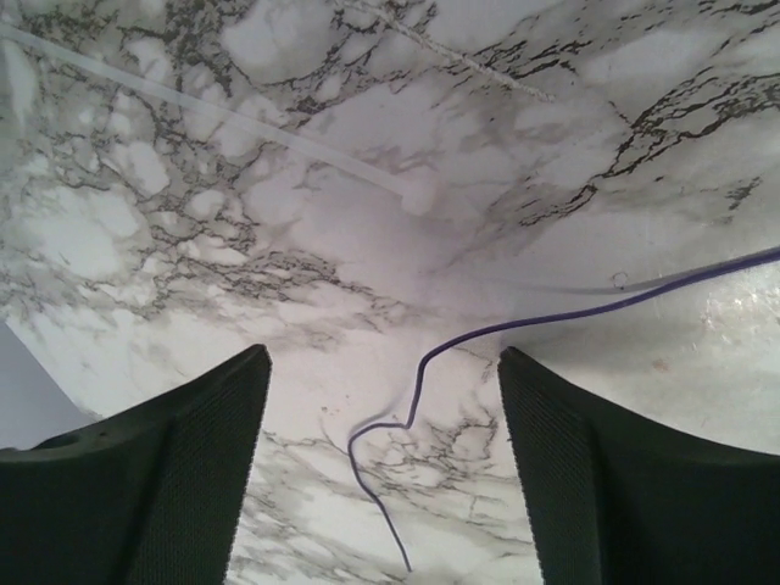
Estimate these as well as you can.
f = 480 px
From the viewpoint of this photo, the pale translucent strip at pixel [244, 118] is 154 millimetres away.
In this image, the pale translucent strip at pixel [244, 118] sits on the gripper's left.
